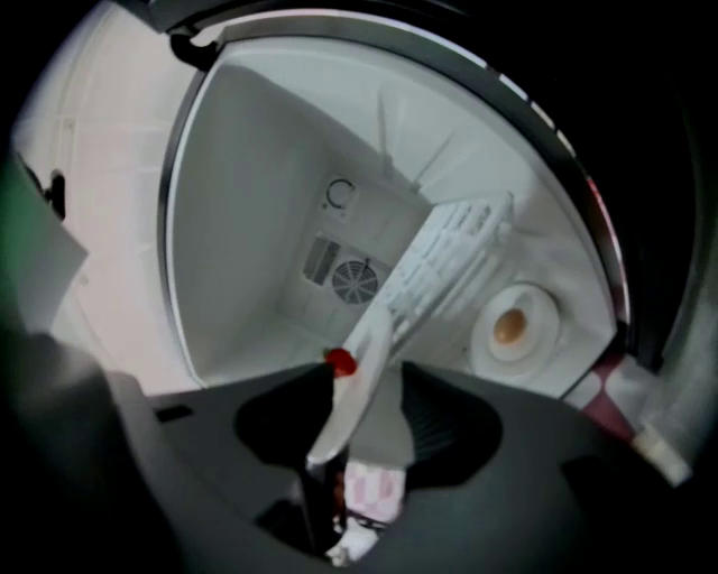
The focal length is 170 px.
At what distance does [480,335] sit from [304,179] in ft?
1.235

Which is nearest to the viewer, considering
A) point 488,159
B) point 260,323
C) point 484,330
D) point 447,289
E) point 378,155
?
point 488,159

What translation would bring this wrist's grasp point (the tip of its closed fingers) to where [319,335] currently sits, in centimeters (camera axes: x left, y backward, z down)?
(9.0, -26.0, 6.7)

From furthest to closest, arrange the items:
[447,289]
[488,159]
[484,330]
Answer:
[484,330], [447,289], [488,159]

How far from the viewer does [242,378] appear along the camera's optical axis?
217 millimetres

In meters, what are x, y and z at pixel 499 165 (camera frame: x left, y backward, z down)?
(-0.071, -0.062, -0.061)

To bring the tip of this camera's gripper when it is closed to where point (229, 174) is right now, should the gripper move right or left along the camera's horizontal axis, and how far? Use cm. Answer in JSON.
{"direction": "left", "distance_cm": 10.1}

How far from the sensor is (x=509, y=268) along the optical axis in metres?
0.244

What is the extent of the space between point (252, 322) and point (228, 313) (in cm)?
9.4

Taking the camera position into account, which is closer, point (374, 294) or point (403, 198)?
point (403, 198)

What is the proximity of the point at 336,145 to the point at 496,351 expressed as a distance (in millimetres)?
370

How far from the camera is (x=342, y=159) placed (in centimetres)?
22.0

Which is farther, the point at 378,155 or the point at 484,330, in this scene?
the point at 484,330

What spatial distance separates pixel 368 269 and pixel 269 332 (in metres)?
0.237

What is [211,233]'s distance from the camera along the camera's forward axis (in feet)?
0.394

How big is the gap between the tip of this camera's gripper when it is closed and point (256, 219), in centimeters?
17.7

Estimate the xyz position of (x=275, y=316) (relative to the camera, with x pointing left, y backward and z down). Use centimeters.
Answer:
(19.3, -35.0, 7.6)

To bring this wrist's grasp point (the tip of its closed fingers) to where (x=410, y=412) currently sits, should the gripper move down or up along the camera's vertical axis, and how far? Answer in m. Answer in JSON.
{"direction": "down", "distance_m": 0.026}

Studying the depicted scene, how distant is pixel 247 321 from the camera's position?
0.263m

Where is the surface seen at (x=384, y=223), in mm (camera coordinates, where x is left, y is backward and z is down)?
(-35, -259, -94)

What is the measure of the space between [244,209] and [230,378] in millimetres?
249

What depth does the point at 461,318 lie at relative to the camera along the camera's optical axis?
30.4 cm

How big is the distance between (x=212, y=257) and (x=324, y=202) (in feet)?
0.604

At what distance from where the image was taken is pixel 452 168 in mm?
95

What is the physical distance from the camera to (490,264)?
0.259 meters

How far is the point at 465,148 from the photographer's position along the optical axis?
0.068 metres

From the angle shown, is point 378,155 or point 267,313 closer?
point 378,155
